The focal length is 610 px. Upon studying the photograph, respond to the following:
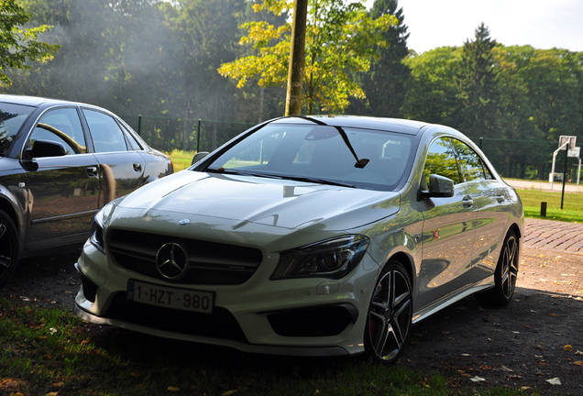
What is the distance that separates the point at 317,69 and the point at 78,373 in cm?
1673

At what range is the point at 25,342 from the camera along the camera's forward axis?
13.1 feet

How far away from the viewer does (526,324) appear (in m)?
5.69

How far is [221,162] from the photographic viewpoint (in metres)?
4.95

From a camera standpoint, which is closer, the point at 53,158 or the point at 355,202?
the point at 355,202

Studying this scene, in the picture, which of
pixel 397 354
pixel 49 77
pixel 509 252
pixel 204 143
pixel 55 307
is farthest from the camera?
pixel 49 77

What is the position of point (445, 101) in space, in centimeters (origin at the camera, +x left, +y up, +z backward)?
(-1905, 1200, -7612)

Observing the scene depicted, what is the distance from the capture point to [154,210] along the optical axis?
366 centimetres

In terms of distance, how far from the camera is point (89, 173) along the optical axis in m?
6.18

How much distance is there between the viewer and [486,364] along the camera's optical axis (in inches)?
170

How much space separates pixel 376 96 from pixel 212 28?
2347 centimetres

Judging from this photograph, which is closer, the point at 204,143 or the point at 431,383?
the point at 431,383

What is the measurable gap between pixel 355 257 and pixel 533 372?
1774mm

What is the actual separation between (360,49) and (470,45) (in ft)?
205

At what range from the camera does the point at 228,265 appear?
3.31m

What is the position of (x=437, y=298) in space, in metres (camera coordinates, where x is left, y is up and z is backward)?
(-1.14, -0.78, -4.79)

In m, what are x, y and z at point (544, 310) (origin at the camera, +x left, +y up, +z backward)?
(-2.59, -1.15, -6.29)

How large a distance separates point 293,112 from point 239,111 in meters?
67.5

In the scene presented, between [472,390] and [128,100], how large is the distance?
236 feet

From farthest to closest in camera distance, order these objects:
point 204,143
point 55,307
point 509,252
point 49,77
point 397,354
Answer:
point 49,77 → point 204,143 → point 509,252 → point 55,307 → point 397,354

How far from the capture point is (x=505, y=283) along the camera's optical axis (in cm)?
630

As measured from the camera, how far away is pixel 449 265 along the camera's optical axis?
4840 mm

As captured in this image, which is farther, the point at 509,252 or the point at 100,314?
the point at 509,252
